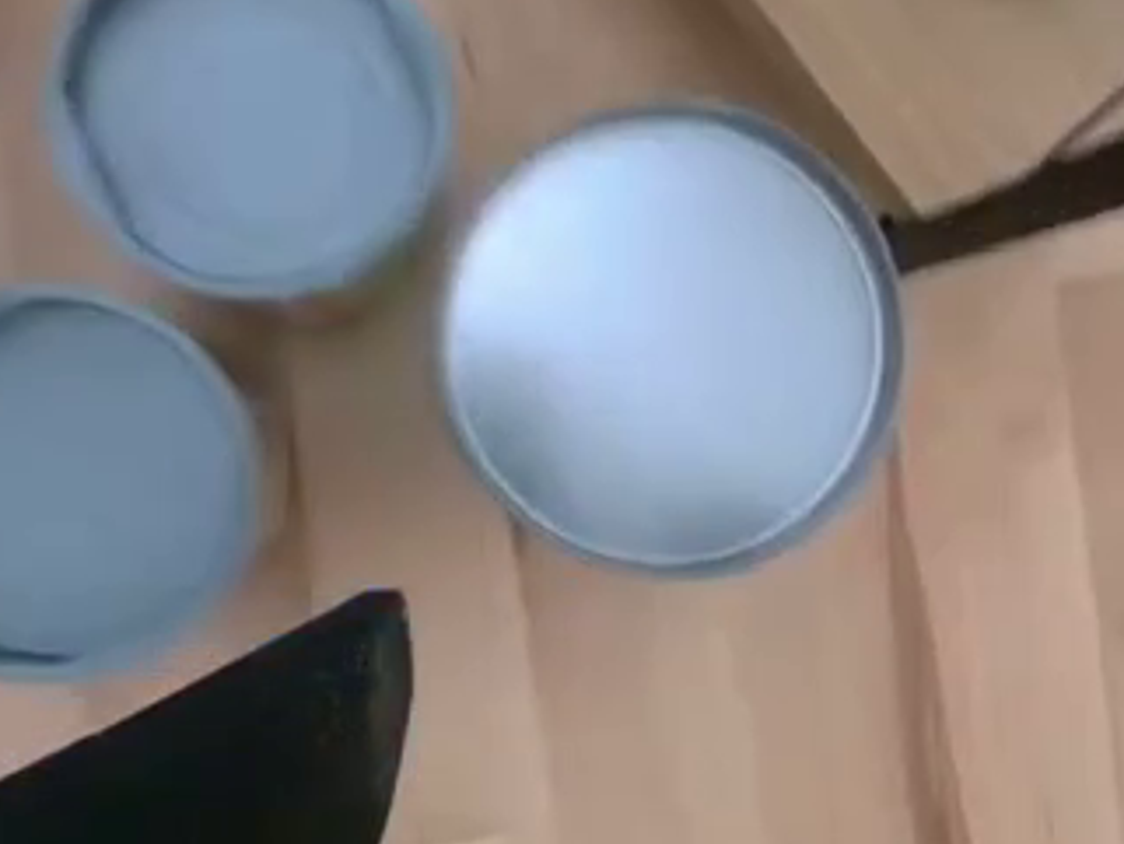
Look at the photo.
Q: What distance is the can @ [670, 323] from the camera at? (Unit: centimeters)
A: 15.1cm, roughly.
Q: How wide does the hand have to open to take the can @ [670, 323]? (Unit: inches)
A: 2.4in or so.
